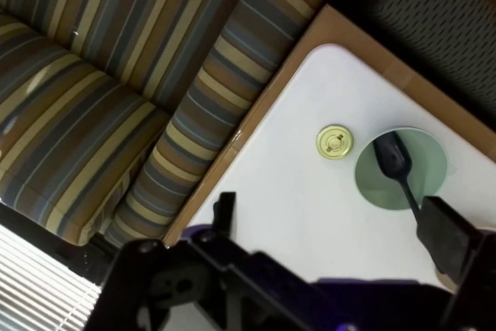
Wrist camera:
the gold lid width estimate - 6.6 cm
